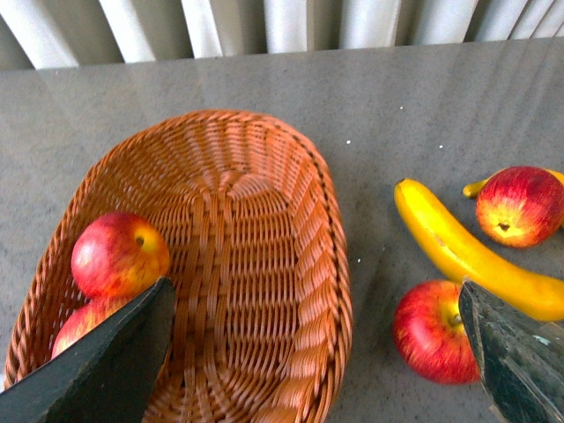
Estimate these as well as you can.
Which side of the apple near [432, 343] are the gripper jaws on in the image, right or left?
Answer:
left
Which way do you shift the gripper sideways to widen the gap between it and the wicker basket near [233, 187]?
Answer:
right
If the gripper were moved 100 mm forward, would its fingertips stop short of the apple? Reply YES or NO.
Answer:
NO.
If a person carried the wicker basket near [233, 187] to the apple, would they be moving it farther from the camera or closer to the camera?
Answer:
closer
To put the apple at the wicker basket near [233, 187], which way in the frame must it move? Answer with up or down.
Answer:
up
